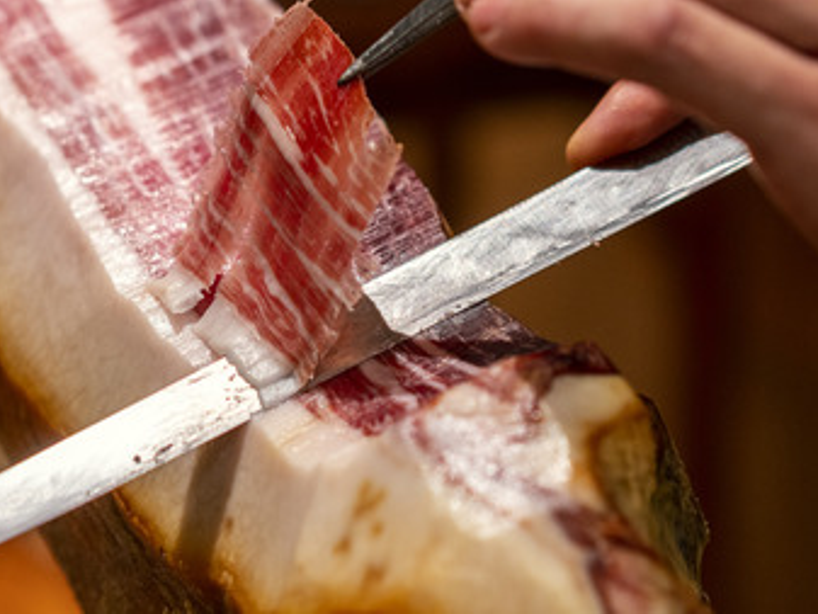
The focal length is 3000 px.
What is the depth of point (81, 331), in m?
0.636
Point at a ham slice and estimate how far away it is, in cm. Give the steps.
Position in the image: (285, 207)
Edges: (246, 377), (319, 18)
Size in pixels = √((319 − 246)² + (377 − 18)²) = 366 px
Actual size ≈ 6.9 cm
Distance = focal length × actual size ÷ size in pixels = 3000 × 6.9 ÷ 366 = 56.6 cm
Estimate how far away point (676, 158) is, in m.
0.542
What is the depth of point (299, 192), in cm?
56.4
